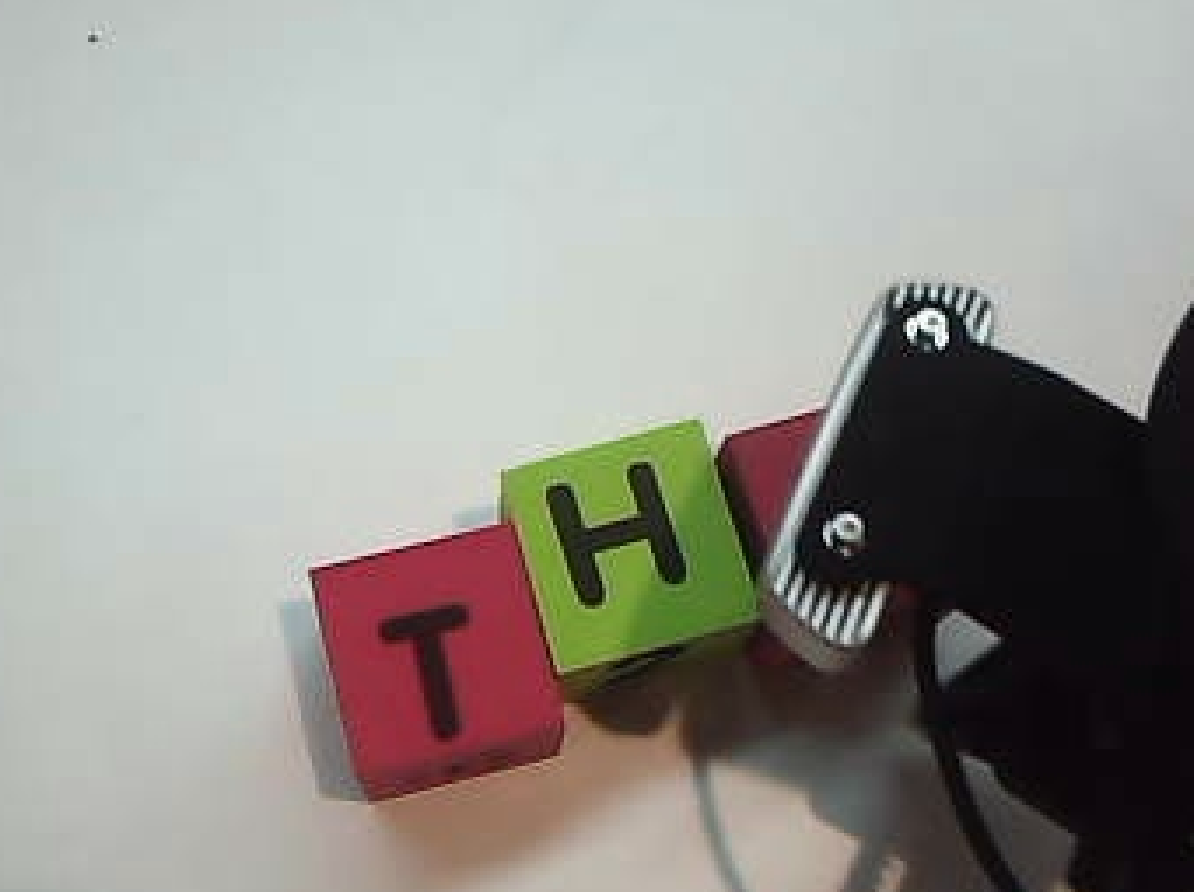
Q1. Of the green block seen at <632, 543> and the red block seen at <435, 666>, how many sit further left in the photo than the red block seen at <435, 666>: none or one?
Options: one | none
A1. none

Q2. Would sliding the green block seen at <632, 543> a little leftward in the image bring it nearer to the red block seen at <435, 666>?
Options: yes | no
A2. yes

